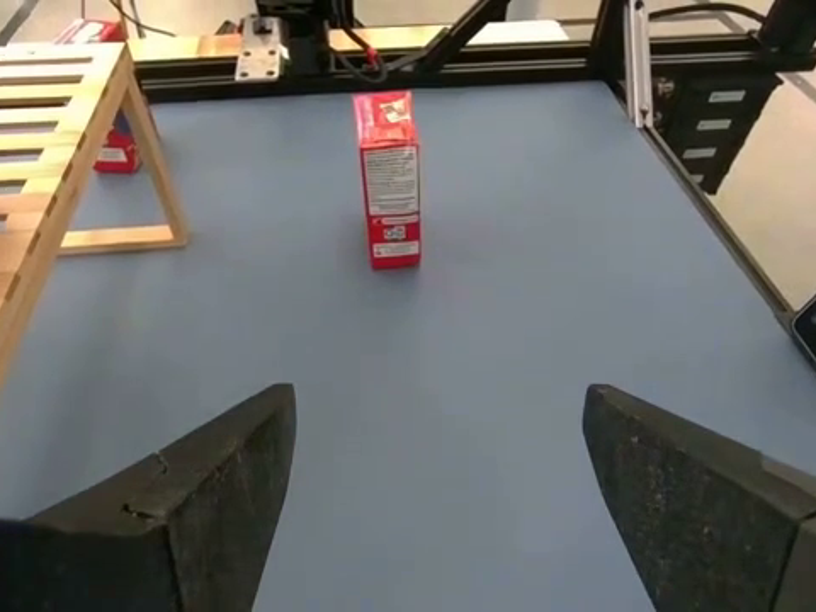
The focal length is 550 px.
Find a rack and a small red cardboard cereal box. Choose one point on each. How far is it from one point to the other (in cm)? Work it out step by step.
Rack: pixel (38, 96), depth ≈ 31.7 cm
Small red cardboard cereal box: pixel (381, 109), depth ≈ 39.1 cm
Difference across the image ≈ 19.9 cm
Depth difference = 39.1 - 31.7 = 7.4 cm
Straight-line distance = √(difference across the image² + depth difference²) = √(19.9² + 7.4²) = 21.2 cm
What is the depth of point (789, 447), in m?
0.354
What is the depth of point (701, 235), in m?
0.488
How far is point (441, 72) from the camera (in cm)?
64.6
